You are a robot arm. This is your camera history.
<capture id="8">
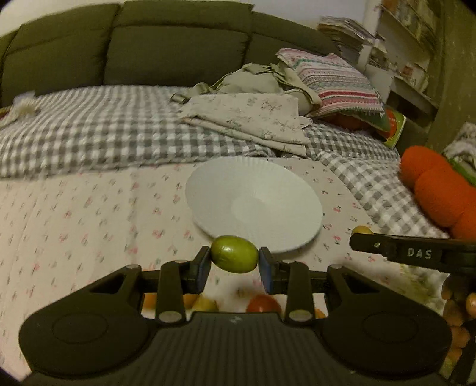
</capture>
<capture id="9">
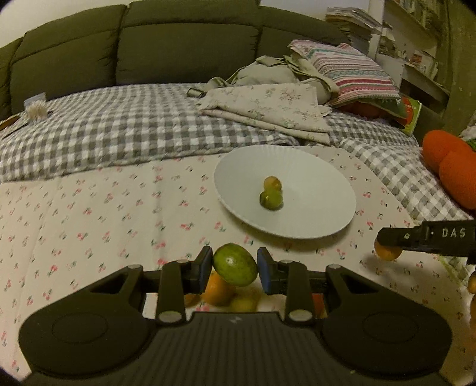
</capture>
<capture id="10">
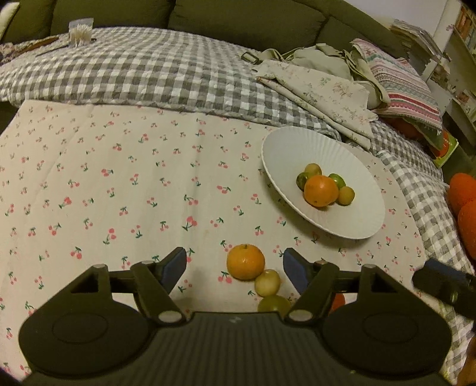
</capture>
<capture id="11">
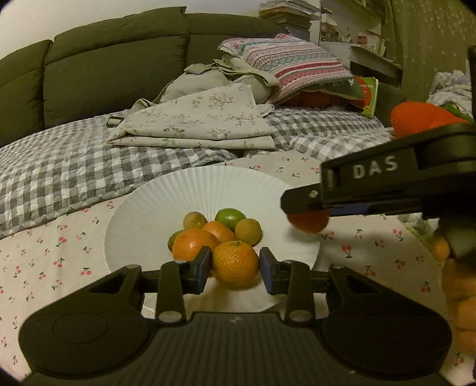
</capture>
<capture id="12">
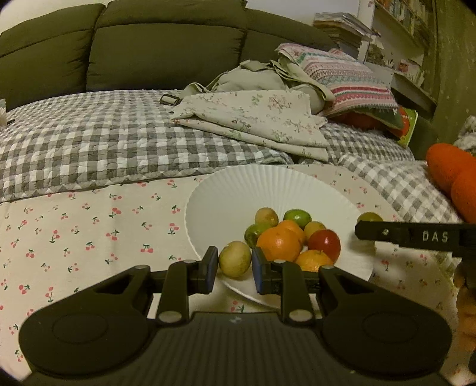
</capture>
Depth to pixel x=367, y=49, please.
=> About 1043 mm
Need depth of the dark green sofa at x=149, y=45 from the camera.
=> About 596 mm
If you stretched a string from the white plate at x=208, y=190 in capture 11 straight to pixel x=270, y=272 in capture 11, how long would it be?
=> About 185 mm
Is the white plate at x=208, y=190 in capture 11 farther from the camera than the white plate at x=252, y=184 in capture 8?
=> No
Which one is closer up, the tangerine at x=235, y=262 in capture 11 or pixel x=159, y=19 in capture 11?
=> The tangerine at x=235, y=262 in capture 11
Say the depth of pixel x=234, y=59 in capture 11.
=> About 586 mm
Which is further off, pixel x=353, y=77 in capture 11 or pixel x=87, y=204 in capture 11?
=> Pixel x=353, y=77 in capture 11
